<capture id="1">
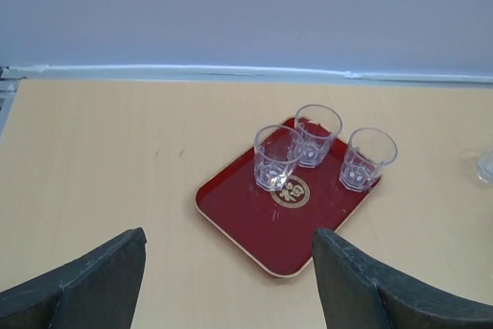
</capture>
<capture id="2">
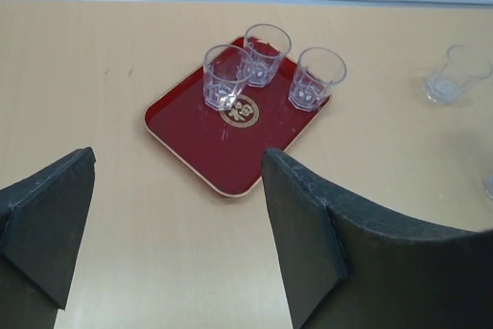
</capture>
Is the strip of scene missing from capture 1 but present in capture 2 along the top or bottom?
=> Bottom.
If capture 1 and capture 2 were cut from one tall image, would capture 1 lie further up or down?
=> Up.
